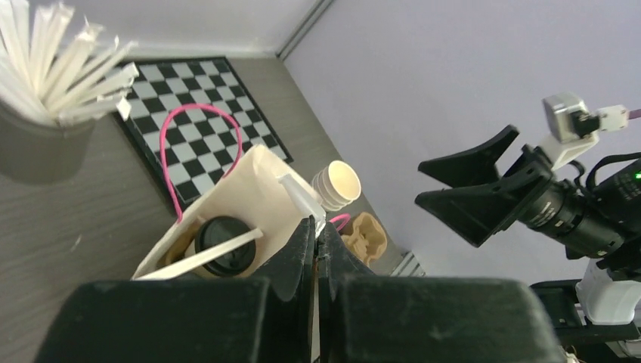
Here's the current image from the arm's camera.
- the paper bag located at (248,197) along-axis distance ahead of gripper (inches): 7.6
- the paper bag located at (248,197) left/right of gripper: left
